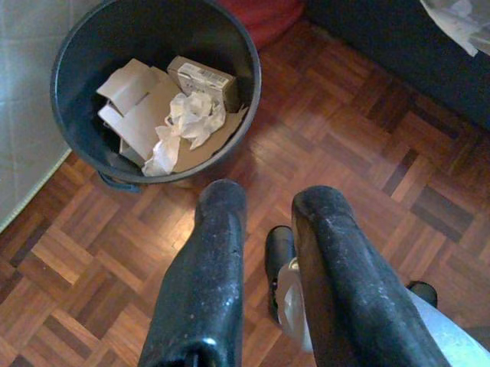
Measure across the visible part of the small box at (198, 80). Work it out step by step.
True size ≈ 14.1 cm
Opposite edges: (168, 68), (237, 96)
Apparent size = √((237 - 168)² + (96 - 68)²) = 74 px
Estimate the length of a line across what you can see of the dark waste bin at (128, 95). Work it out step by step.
True size ≈ 28.4 cm
Opposite edges: (51, 95), (259, 95)
Apparent size = 259 - 51 = 208 px
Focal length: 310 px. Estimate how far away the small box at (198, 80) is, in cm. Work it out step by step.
Distance from the camera = focal length × true size / apparent size = 310 × 14.1 / 74 = 59.1 cm
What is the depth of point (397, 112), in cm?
69.1
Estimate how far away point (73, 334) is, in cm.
63.5
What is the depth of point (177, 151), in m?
0.543
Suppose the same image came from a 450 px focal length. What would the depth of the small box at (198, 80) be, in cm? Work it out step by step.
Distance from the camera = focal length × true size / apparent size = 450 × 14.1 / 74 = 85.7 cm
